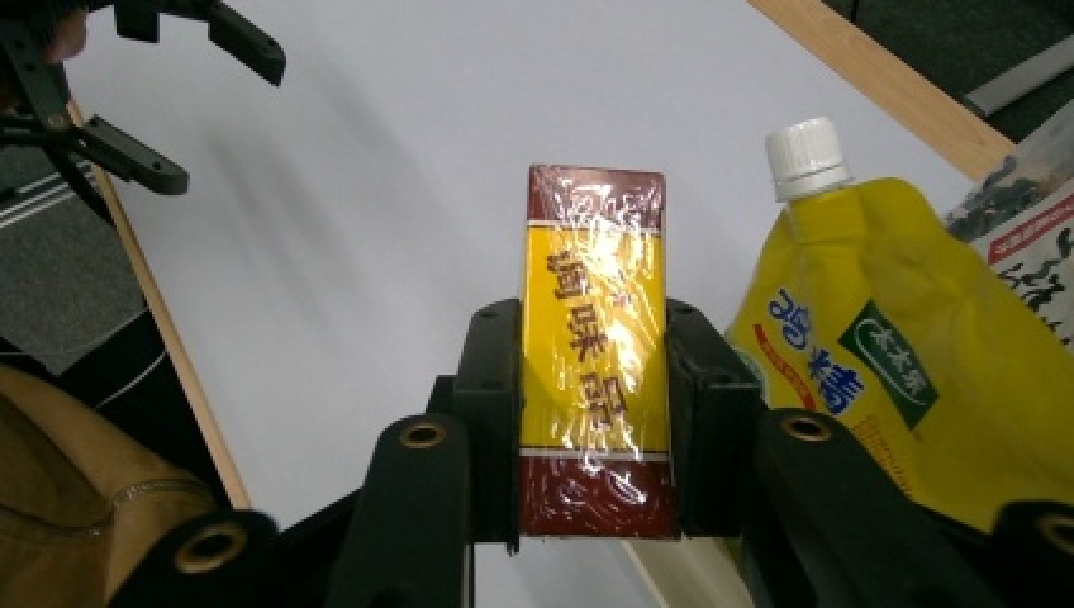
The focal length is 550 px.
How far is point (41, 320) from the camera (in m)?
1.120
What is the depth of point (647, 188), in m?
0.106
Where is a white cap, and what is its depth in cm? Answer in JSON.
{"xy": [806, 165], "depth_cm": 15.8}
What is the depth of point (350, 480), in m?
0.314
